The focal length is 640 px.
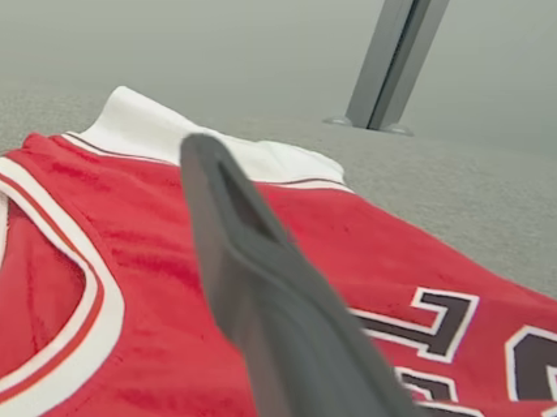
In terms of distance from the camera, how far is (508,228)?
0.399m

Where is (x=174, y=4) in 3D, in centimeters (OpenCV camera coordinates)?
(-10.7, -22.2, 68.5)

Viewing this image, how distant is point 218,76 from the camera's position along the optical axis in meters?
0.741

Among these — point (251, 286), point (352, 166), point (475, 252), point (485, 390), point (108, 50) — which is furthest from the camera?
point (108, 50)

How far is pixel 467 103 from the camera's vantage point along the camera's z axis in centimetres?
81.1

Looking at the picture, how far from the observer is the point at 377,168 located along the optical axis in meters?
0.432

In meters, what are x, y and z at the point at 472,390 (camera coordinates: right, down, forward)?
(0.064, 0.062, 0.264)

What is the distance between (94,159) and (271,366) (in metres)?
0.272

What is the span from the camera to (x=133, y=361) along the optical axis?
0.235 meters

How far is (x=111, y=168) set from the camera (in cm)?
32.6

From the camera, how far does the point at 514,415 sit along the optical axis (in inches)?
9.88

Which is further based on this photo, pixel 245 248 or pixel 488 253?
pixel 488 253

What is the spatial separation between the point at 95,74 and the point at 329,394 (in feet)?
2.275

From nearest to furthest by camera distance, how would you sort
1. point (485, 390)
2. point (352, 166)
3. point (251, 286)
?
point (251, 286) → point (485, 390) → point (352, 166)

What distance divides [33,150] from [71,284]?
3.35 inches

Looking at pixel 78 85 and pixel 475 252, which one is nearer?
pixel 475 252

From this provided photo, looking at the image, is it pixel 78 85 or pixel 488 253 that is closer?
pixel 488 253

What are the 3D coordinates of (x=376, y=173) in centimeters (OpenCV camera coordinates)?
(5.6, -2.2, 42.3)

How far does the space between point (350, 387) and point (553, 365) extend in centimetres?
22.6

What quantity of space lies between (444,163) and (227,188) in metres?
0.387

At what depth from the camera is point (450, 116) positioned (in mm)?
819

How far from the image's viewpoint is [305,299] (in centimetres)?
8.3

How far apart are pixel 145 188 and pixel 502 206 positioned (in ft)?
0.708
